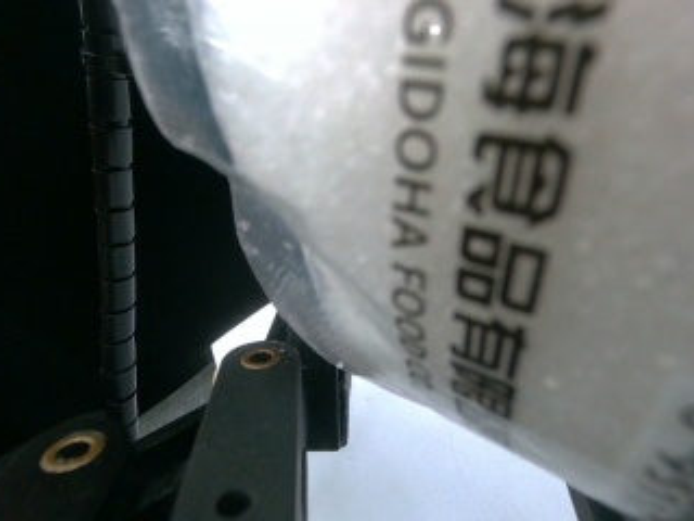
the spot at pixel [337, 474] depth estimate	0.262 m
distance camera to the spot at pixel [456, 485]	0.225 m
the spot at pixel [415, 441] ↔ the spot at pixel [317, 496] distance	0.062 m
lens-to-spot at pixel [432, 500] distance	0.226 m
